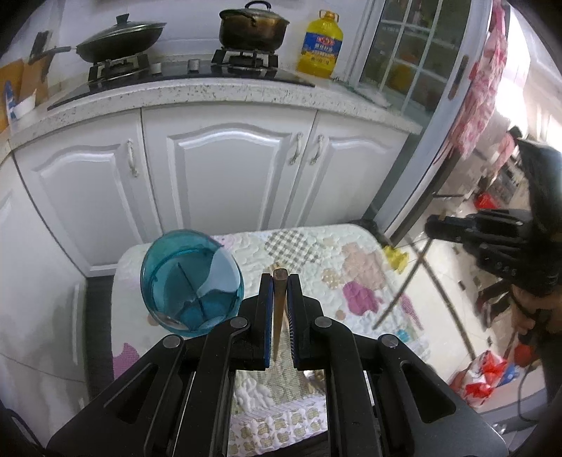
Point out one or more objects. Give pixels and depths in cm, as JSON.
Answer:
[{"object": "single brown chopstick", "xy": [279, 309], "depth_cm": 12.2}]

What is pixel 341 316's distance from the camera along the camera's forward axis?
1.192 feet

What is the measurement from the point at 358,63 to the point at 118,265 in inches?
51.52

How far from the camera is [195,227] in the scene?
70.1 centimetres

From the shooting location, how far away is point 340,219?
976mm

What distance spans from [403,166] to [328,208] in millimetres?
380

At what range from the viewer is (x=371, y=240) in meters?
0.509

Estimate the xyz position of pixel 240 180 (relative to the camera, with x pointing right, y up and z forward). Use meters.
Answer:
(-0.110, 0.145, 0.620)

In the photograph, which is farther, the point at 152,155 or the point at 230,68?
the point at 230,68

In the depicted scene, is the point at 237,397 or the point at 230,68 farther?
the point at 230,68

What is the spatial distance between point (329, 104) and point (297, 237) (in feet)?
1.153

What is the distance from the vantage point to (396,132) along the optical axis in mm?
650

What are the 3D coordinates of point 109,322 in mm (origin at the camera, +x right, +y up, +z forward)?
(-675, -373, 611)

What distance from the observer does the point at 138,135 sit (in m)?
0.395

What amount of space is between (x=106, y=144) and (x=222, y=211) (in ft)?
1.390

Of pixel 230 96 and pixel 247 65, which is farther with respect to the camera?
pixel 247 65

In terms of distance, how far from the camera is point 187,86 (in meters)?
0.343

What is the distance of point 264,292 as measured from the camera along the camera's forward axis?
0.326 feet
